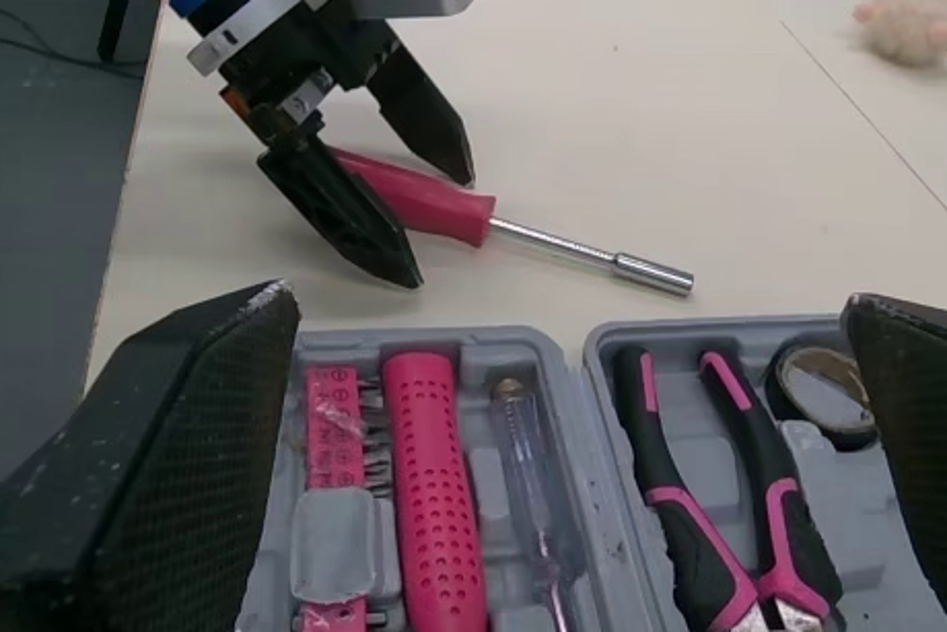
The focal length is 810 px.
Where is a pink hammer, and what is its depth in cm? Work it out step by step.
Pixel: (433, 525)
Edges: (399, 553), (479, 544)
Size in the image = √((479 - 399)² + (553 - 544)²) = 81 px
Physical size ≈ 2.2 cm
Distance = focal length × physical size / size in the image = 810 × 2.2 / 81 = 22.0 cm
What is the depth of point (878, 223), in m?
0.391
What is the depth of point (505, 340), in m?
0.272
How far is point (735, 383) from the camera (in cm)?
27.4
